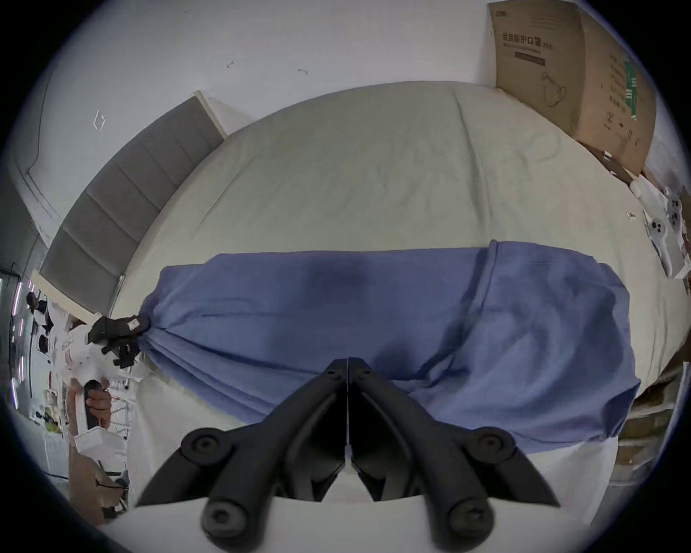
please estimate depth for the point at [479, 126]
I'd say 27.9 cm.

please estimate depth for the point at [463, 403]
I'd say 10.8 cm.

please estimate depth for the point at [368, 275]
I'd say 18.0 cm.

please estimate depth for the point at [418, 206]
I'd say 20.8 cm.

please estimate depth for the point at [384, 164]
I'd say 26.4 cm.

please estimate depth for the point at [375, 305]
I'd say 16.4 cm.

